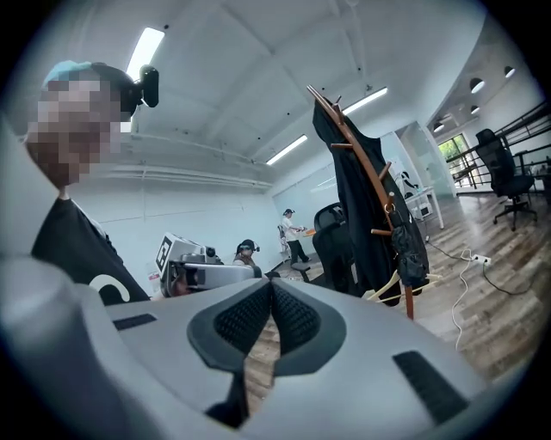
how far away is the spot at pixel (273, 132) from the spot at pixel (186, 227)
Answer in feet. Format: JSON

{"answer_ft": 10.9}

distance from camera to the spot at pixel (186, 227) (feet)? Format: JSON

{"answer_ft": 8.1}

Which has the larger distance to the camera, the spot at pixel (207, 128) or the spot at pixel (281, 180)? Format: JSON

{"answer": "spot at pixel (281, 180)"}

